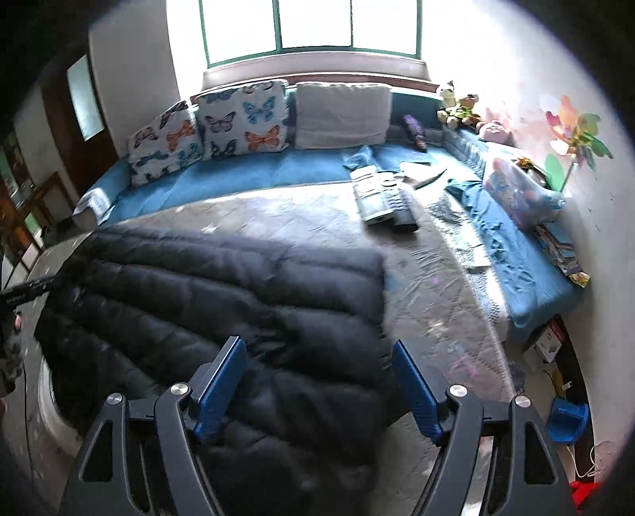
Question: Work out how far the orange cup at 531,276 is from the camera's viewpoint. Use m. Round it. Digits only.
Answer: can't see any orange cup

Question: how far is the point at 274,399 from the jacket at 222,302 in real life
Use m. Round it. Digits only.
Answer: 0.08

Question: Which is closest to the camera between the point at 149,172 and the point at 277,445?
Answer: point at 277,445

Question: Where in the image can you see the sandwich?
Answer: not visible

